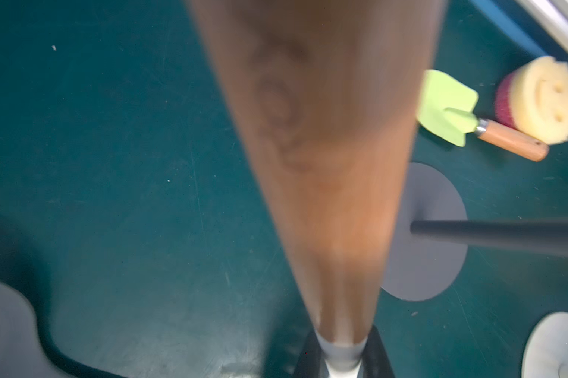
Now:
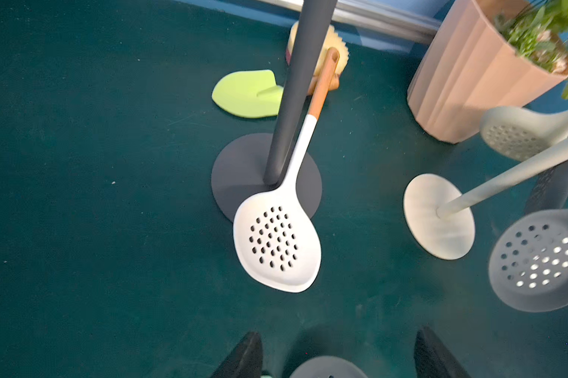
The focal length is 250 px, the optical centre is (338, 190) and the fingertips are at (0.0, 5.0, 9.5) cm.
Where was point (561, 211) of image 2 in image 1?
out of view
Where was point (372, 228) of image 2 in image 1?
[484, 344]
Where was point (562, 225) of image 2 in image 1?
out of view
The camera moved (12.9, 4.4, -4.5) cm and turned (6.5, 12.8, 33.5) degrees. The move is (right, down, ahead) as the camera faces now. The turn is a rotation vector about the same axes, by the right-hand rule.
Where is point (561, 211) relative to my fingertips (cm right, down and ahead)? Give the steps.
In image 1: out of view, so can't triangulate
Depth ≈ 23.1 cm
Right of the camera ≈ 20.6 cm
Down from the camera ≈ 1.7 cm
From the fingertips = (right, down, depth) − fingertips = (20.6, 1.7, 23.1) − (0.0, 5.0, 9.5) = (20.6, -3.3, 13.6) cm
Between the fingers? no
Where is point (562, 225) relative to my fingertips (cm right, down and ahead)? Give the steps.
In image 1: out of view, so can't triangulate
Depth ≈ 23.4 cm
Right of the camera ≈ 21.0 cm
Down from the camera ≈ 2.9 cm
From the fingertips = (right, down, depth) − fingertips = (21.0, 2.9, 23.4) − (0.0, 5.0, 9.5) = (21.0, -2.1, 13.9) cm
Between the fingers? no
